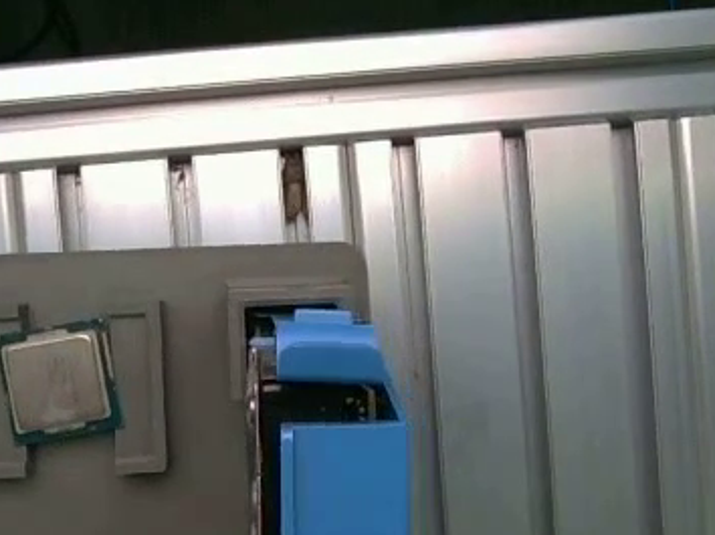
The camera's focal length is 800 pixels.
**Question:** Camera-to-processor chip range (centimetres)?
**Answer:** 26.5

**Question:** Measure the width of the processor chip from the image. Report lengths in centimetres.
**Answer:** 3.6

